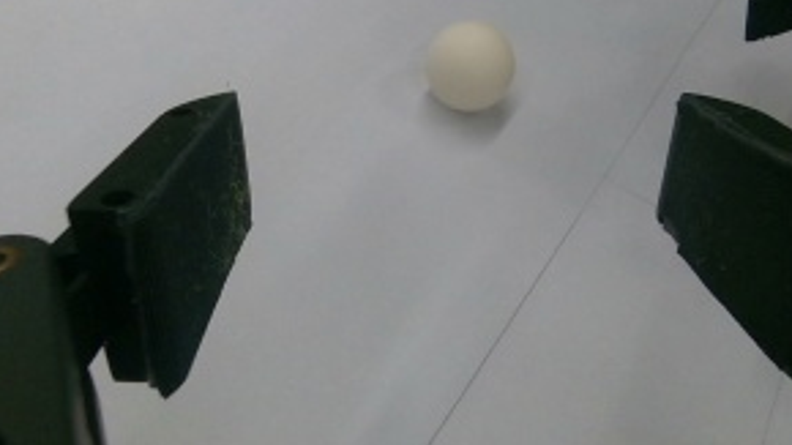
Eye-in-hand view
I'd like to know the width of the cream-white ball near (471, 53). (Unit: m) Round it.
Roughly 0.04 m.
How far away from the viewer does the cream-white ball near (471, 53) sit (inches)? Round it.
About 10 in.
